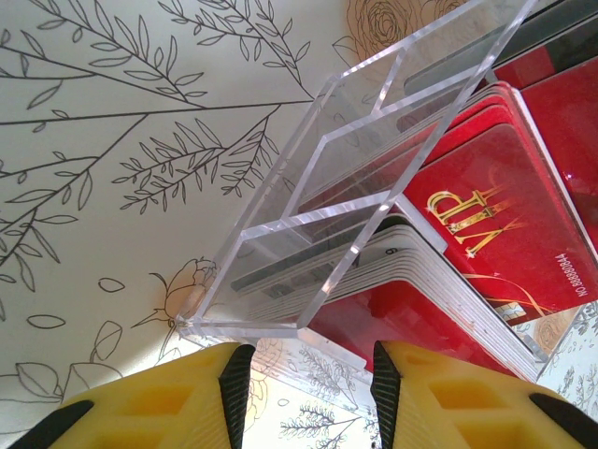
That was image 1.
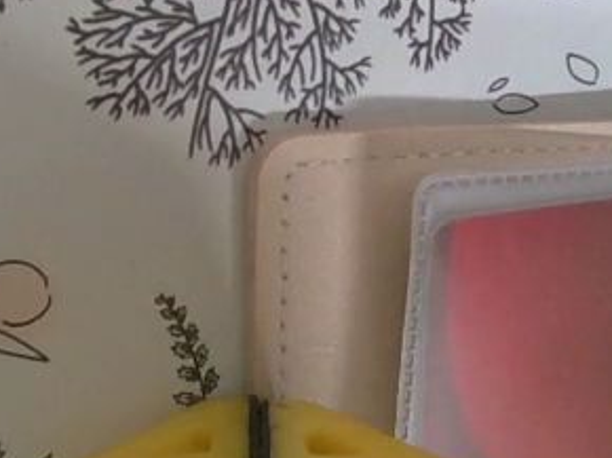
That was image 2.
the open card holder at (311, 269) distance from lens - 9.4cm
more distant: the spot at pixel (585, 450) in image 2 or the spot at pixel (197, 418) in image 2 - the spot at pixel (585, 450) in image 2
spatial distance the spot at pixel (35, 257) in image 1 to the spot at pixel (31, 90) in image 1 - 3.7cm
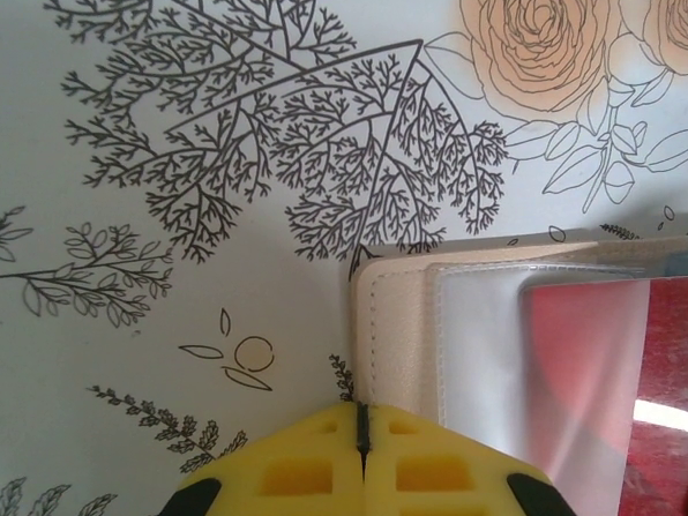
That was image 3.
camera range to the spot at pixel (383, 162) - 8.8cm
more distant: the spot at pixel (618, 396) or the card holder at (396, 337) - the spot at pixel (618, 396)
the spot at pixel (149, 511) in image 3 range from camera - 8.6cm
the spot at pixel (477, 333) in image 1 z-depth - 9.4cm
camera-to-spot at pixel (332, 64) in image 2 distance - 9.1cm
